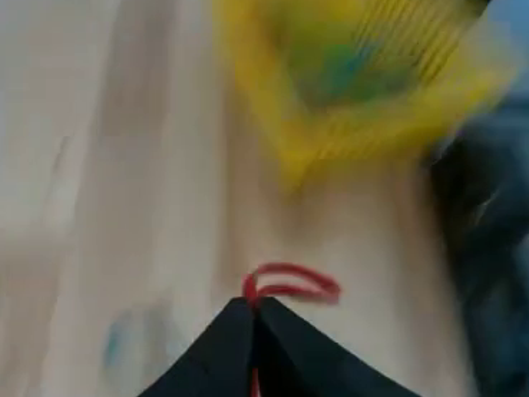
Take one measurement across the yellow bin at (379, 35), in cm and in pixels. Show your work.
True span ≈ 12.9 cm
Opposite edges: (238, 85), (478, 21)
Apparent span = √((478 − 238)² + (85 − 21)²) = 248 px
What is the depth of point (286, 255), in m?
0.223
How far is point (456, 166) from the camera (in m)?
0.231
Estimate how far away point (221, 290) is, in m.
0.214
